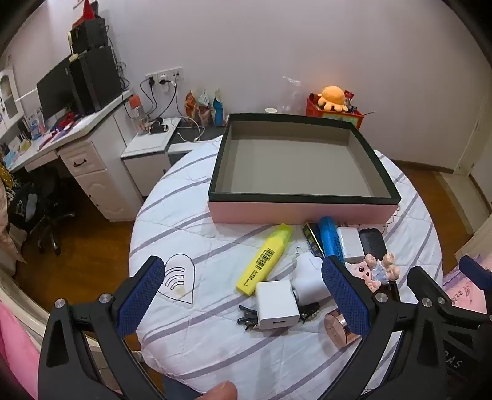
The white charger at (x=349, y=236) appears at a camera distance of 22.6 centimetres.
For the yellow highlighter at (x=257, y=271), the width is 2.6 centimetres.
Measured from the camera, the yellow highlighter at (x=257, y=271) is 21.1 centimetres away.
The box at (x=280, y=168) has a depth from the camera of 33.7 centimetres.
